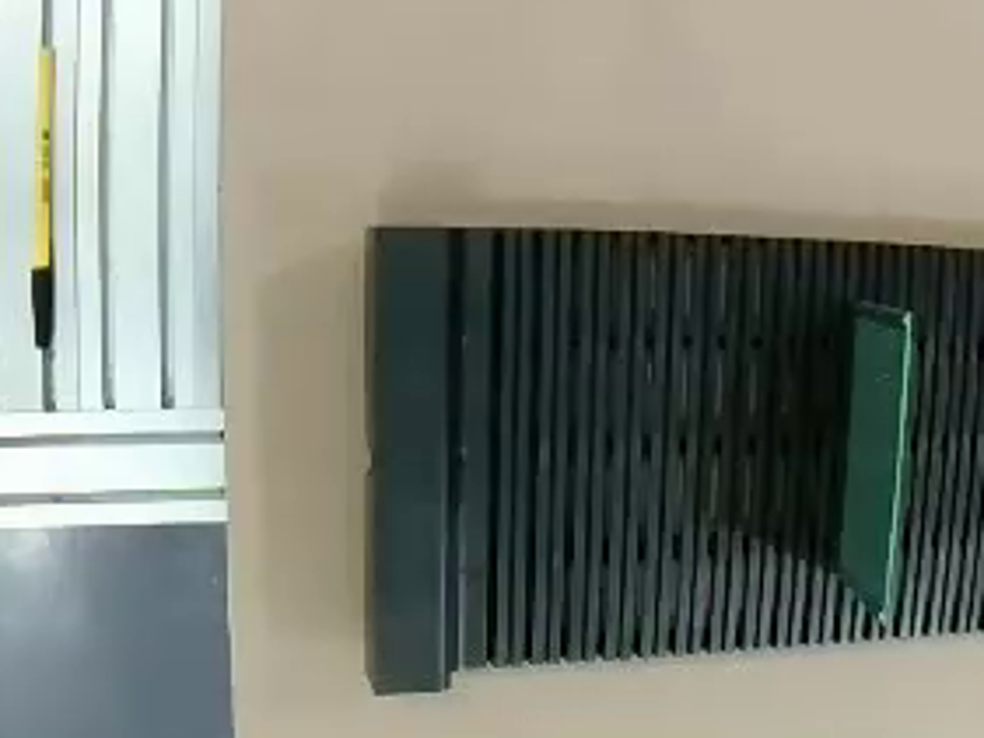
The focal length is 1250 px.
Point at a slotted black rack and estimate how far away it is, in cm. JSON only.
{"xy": [604, 410], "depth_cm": 49.5}
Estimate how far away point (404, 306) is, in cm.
44.7
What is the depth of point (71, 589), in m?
1.37
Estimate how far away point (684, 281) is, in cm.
49.2
